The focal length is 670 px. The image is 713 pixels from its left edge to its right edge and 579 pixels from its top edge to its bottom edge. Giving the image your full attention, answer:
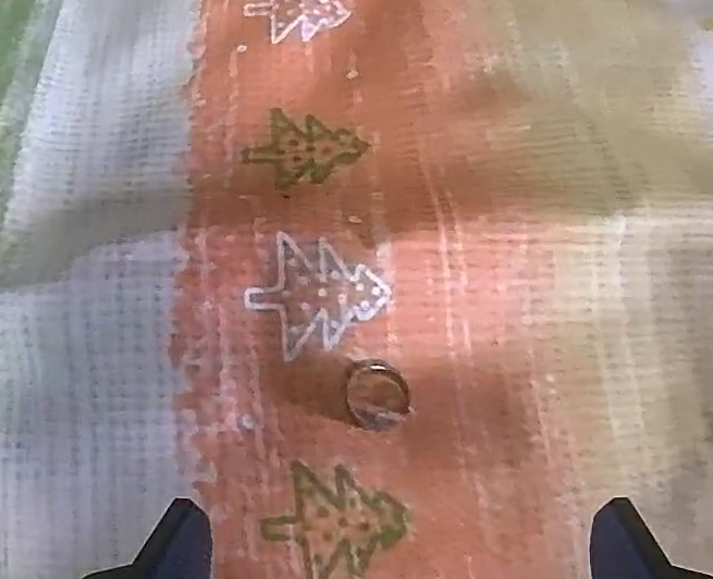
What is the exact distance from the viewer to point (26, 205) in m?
0.210

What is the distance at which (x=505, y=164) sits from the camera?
22.7 cm

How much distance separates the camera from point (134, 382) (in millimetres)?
188

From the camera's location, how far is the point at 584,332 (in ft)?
0.684

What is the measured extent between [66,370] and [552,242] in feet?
0.513

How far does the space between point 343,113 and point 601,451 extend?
14.7 cm

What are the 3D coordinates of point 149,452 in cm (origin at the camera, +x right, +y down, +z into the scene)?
(-6.0, 4.6, 18.1)

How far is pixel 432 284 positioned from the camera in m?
0.203

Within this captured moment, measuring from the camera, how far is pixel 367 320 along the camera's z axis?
20.1cm

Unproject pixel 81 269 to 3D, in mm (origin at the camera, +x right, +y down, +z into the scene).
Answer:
(-84, -7, 191)

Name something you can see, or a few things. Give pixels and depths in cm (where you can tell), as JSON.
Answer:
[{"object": "silver ring", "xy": [379, 395]}, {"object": "striped cloth", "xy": [496, 84], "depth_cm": 24.6}]

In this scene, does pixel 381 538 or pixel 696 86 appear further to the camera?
pixel 696 86

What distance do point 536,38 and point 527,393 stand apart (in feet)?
0.495

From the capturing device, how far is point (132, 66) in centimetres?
24.0

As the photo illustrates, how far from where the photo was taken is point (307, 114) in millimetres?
238

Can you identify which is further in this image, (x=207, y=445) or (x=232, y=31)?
(x=232, y=31)

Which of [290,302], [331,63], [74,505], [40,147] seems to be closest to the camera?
[74,505]

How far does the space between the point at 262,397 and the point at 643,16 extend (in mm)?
237
